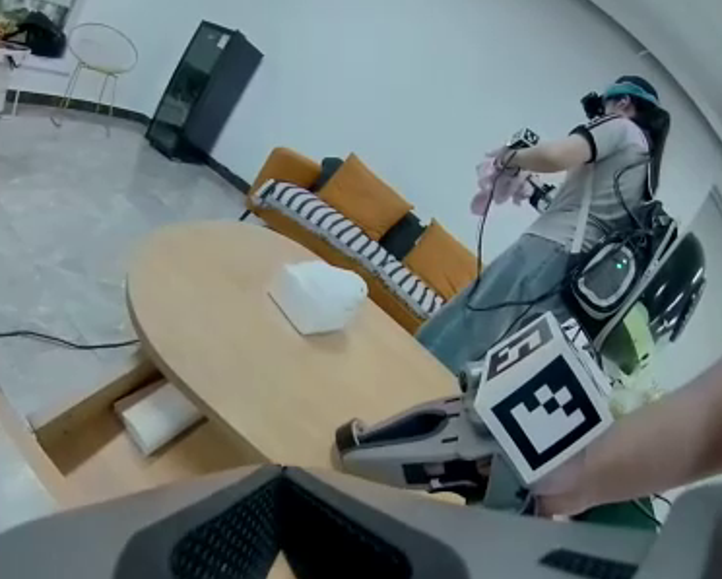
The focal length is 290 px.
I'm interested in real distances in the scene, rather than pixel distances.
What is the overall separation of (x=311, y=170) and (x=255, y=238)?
1489 mm

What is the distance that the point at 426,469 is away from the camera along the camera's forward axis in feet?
0.628

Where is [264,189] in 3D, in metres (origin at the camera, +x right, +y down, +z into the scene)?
(-0.490, -0.548, 1.490)

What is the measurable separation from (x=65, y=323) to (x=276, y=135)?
207.6 centimetres

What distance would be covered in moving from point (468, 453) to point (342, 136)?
2225mm

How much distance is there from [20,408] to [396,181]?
7.173 feet

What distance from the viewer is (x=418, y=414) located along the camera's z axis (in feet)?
0.815

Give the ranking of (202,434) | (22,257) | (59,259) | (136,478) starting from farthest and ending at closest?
(59,259) > (22,257) > (202,434) > (136,478)

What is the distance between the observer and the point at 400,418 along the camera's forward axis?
0.252 meters

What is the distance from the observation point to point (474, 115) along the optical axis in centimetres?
185.9

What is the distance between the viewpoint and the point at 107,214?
91.3 cm

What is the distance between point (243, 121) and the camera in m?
2.141

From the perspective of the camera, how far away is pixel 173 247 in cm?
32.3

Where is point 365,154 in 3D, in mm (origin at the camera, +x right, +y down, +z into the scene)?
(61, -943, 2038)

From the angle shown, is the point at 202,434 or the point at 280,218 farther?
the point at 280,218

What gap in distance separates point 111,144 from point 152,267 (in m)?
2.060

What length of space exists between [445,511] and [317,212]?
1.559 meters

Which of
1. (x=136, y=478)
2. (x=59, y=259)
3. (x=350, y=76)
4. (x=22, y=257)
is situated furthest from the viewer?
(x=350, y=76)

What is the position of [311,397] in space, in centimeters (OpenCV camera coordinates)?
(-4.9, 11.4, 29.4)

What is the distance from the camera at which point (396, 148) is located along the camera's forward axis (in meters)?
1.994

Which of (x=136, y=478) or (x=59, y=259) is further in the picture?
(x=59, y=259)

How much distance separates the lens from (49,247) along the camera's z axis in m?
0.594

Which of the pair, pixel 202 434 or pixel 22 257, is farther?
pixel 22 257
